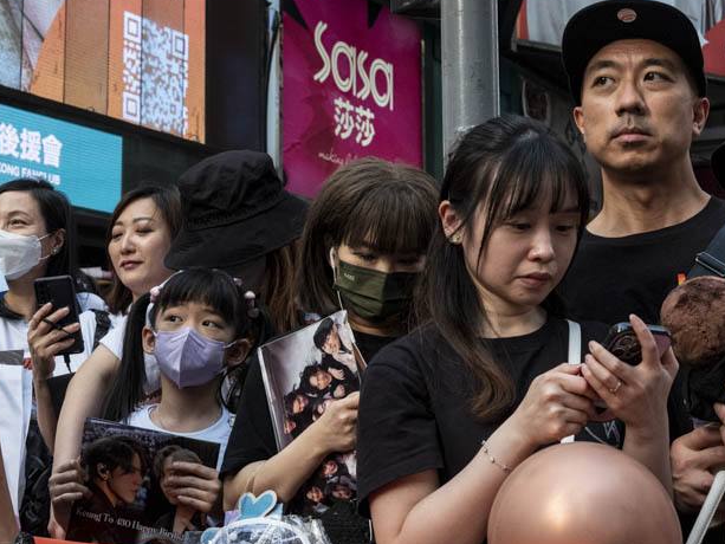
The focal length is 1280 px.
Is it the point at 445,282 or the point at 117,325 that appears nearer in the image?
the point at 445,282

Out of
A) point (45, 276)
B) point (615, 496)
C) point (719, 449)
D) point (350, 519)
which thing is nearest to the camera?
point (615, 496)

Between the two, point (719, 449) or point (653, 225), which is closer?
point (719, 449)

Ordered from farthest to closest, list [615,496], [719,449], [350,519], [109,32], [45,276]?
[109,32] → [45,276] → [350,519] → [719,449] → [615,496]

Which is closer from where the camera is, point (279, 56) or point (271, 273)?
point (271, 273)

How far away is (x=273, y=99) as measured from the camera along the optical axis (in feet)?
44.1

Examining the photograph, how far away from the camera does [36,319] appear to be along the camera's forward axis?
15.8 ft

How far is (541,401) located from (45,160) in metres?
9.82

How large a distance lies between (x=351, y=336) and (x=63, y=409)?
1588 mm

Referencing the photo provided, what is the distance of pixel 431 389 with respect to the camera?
8.99ft

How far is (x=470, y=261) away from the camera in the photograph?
2844 millimetres

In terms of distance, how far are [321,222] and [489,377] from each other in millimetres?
1080

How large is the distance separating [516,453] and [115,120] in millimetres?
10567

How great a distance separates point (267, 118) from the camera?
13.4 meters

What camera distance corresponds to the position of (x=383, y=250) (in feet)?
11.3

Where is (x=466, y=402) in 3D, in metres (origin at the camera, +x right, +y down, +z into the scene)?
(0.22, 0.28, 2.70)

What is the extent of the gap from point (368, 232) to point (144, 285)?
6.36 ft

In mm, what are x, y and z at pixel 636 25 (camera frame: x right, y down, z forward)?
(721, -647, 3371)

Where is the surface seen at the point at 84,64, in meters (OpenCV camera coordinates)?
(-2.66, -1.98, 12.30)

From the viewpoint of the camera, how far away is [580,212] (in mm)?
2818

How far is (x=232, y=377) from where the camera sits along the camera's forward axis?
14.0 feet

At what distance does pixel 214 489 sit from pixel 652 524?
171 centimetres

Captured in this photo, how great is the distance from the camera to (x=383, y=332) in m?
3.50
